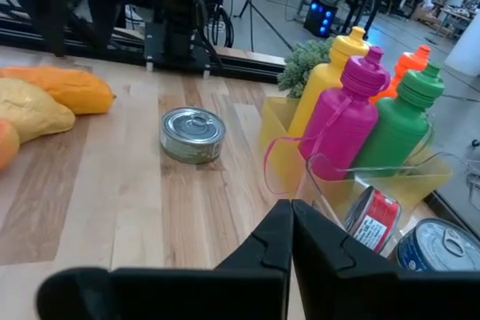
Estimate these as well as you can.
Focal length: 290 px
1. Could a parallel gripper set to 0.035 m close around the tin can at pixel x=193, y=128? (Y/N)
N
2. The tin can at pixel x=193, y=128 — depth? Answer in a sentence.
From the lens, the tin can at pixel x=193, y=128 is about 38.5 cm away.
